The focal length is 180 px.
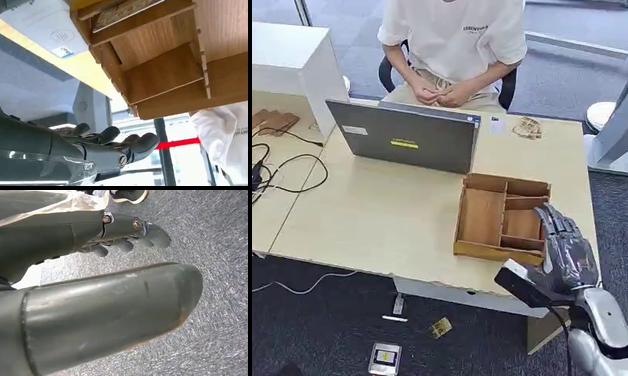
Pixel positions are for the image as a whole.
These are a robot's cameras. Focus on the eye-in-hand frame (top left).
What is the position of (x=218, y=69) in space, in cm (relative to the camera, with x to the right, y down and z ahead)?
(11.9, -3.0, 24.1)

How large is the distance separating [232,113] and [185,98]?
2.298 feet

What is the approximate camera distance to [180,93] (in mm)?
251

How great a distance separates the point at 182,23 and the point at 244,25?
67 mm

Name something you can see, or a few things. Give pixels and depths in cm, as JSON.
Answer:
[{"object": "box", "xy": [166, 69], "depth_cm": 23.4}]

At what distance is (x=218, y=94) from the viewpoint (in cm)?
23.1

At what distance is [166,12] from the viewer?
0.511 ft

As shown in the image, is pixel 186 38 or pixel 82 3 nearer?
pixel 82 3

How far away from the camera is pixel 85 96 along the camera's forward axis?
1308 mm

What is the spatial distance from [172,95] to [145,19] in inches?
4.88

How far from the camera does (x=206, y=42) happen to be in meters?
0.225

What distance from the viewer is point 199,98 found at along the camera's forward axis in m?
0.239

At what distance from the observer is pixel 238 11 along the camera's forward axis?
0.641ft

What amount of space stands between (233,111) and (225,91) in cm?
69.7

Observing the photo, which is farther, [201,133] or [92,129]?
[92,129]

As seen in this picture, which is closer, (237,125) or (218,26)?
(218,26)

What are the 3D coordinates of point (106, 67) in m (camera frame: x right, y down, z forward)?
(-0.022, -0.031, 0.223)

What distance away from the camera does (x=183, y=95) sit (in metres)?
0.249
